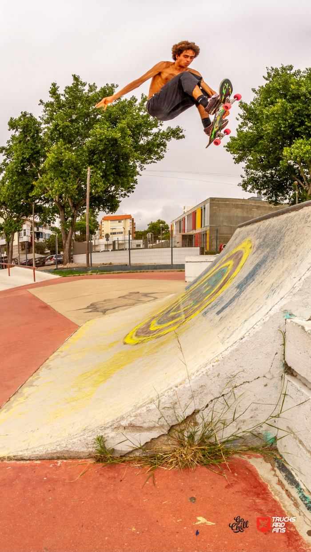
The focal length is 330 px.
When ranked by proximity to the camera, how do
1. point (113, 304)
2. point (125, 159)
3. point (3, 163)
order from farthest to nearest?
point (3, 163), point (125, 159), point (113, 304)

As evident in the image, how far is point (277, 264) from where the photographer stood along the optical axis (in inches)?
85.7

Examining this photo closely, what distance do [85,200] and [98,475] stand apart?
25.3 metres

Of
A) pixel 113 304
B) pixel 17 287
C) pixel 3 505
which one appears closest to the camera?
pixel 3 505

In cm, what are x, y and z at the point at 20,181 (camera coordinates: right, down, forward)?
(-1082, -761, 2622)

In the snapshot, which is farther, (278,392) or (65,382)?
(65,382)

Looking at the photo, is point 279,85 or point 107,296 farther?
point 279,85

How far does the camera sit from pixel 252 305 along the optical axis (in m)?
2.08

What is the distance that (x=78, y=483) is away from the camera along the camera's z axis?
5.76ft

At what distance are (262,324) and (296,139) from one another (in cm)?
1899

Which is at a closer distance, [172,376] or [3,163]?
[172,376]

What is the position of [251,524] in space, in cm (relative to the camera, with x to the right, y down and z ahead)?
(42, 110, 144)

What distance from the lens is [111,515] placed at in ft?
5.04

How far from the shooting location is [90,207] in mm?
27000

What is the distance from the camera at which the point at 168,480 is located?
1.74 m

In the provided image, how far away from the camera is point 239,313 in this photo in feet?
7.07

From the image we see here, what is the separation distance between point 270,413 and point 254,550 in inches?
27.6

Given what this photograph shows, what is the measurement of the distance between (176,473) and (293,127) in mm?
20142

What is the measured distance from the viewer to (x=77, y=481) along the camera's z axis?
1.77 metres

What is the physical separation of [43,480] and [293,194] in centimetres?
2482

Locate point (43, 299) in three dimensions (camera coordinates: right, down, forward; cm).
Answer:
(-305, 65, 893)

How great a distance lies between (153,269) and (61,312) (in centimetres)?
1388

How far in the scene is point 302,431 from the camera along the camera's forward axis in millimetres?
1637
